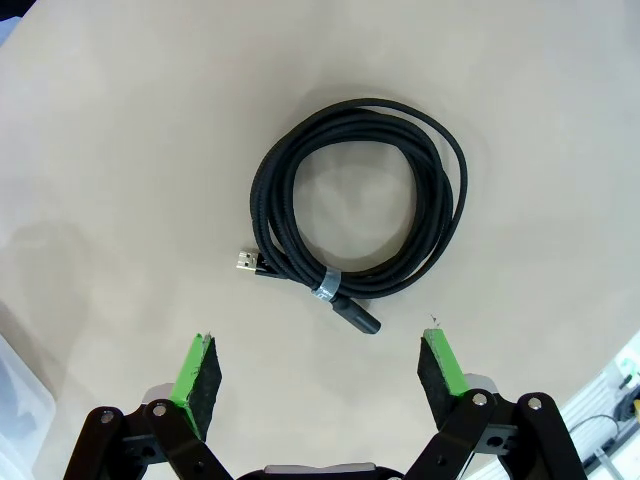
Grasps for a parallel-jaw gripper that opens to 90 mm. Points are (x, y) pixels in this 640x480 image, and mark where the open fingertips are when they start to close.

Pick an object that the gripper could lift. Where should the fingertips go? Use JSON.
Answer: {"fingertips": [[386, 167], [438, 105]]}

